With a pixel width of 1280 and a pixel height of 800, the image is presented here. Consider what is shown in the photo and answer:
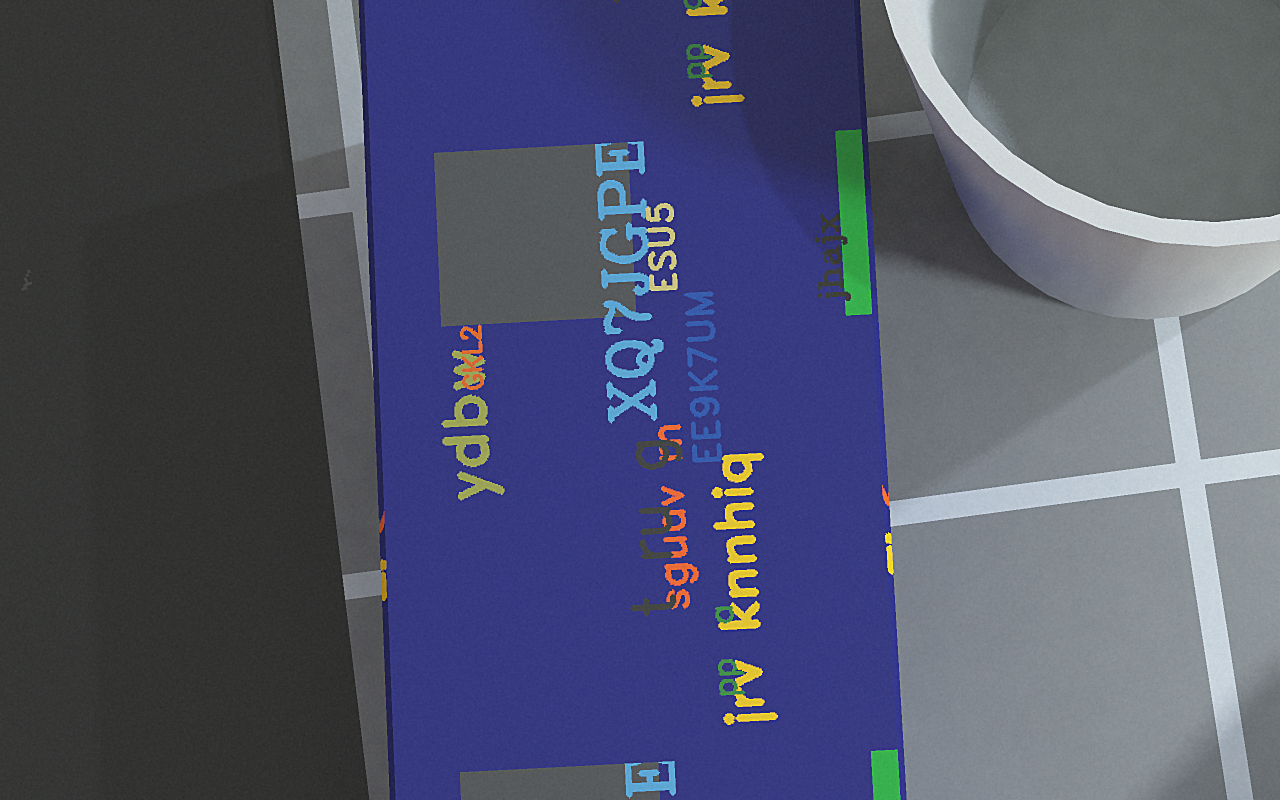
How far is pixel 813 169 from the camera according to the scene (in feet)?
1.963

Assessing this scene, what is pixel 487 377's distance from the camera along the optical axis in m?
0.595

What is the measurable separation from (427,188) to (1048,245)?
81 millimetres

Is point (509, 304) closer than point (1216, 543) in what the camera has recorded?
Yes

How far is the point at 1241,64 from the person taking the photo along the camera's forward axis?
673 millimetres

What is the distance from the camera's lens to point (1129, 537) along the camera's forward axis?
66.6 cm

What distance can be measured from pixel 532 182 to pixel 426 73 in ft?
0.065

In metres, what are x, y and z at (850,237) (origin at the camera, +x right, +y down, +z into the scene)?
(0.027, -0.021, 0.597)

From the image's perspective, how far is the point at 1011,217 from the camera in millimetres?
604

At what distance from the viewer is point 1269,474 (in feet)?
2.187

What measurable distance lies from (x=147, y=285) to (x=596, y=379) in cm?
10.9

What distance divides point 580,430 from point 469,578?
2.3 cm

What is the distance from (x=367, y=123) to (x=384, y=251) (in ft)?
0.056

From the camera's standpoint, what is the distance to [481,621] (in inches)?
23.21

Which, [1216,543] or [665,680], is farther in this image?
[1216,543]

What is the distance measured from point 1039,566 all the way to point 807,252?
88 mm

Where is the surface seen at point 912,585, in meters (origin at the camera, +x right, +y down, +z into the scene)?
(0.039, 0.026, 0.666)

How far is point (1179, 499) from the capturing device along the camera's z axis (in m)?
0.666

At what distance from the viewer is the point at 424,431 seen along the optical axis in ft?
1.949

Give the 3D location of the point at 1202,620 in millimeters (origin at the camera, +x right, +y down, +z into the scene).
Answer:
(80, 31, 663)

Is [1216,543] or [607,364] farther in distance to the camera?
[1216,543]
